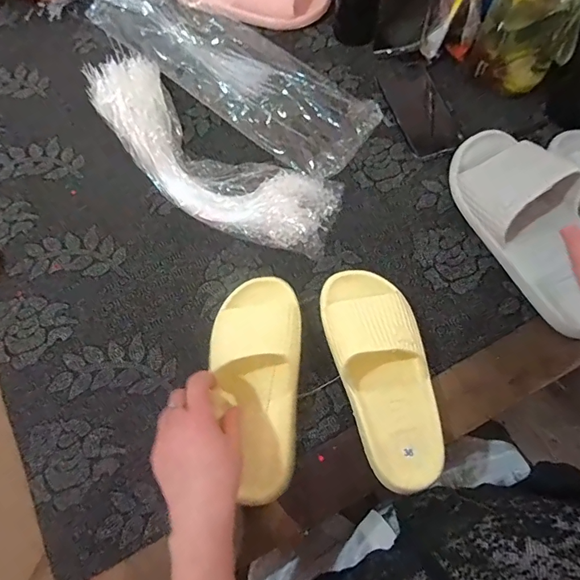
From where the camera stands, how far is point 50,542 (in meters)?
0.448

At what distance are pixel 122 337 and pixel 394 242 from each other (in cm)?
35.7

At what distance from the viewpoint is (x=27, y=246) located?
1.896ft

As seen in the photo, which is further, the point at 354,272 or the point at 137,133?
the point at 137,133

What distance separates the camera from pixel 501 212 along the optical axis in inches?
20.35

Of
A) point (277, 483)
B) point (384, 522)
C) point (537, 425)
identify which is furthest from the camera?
point (537, 425)

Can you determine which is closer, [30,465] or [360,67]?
[30,465]

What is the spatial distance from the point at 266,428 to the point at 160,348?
16.1 centimetres

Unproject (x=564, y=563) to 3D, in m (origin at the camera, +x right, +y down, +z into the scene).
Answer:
(0.164, 0.164, 0.264)

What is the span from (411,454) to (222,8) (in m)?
0.710

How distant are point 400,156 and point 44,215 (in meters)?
0.494

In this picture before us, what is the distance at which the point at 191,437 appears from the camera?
1.299ft

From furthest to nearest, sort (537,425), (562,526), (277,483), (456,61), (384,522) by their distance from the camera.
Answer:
1. (537,425)
2. (456,61)
3. (384,522)
4. (277,483)
5. (562,526)

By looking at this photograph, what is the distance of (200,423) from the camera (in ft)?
1.320

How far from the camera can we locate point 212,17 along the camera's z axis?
700mm

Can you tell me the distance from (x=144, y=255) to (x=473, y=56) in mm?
562

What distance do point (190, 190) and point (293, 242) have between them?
0.154m

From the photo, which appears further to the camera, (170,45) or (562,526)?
(170,45)

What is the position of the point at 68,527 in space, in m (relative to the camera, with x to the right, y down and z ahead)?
(-0.228, 0.245, 0.453)

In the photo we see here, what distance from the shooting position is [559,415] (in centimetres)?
106.5

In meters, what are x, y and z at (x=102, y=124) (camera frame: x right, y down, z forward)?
(-0.273, -0.241, 0.640)

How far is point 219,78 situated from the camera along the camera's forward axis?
0.663 m

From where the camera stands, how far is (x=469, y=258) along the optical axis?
549mm
